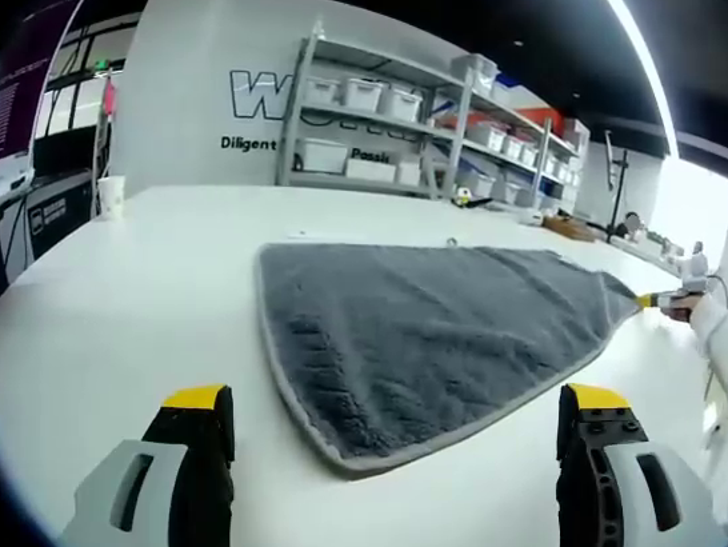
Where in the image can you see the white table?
[135, 292]

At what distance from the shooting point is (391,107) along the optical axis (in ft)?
6.549

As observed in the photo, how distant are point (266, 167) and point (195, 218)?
2.163 m

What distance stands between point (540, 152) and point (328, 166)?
8.887ft

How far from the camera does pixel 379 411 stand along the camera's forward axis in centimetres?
15.2

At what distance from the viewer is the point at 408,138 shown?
279.4 centimetres

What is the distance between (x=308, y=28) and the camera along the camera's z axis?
1.881m

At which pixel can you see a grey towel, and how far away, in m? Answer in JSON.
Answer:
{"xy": [415, 332], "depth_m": 0.234}

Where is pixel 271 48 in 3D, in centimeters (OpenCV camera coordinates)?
(-91.2, -201.0, 186.3)

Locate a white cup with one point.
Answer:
(112, 195)

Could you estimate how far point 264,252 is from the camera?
346 mm

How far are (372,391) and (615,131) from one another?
6270 millimetres

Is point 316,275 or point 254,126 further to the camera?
point 254,126

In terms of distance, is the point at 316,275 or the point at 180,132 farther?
the point at 180,132

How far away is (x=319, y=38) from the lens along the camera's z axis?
4.989ft

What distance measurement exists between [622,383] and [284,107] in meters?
2.771

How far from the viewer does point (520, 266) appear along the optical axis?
1.534 feet

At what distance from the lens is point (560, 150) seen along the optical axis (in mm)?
3473

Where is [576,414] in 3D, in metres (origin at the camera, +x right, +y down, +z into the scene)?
(0.074, 0.052, 0.070)

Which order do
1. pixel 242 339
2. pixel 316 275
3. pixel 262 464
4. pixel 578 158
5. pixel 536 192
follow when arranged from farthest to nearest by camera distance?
pixel 578 158 > pixel 536 192 > pixel 316 275 > pixel 242 339 > pixel 262 464
